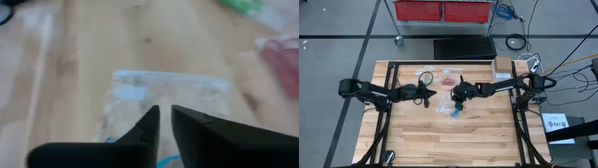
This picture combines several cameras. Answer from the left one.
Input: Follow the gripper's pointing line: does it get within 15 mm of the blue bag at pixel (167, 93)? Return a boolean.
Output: False
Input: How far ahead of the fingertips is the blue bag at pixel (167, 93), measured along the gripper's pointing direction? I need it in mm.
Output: 96 mm
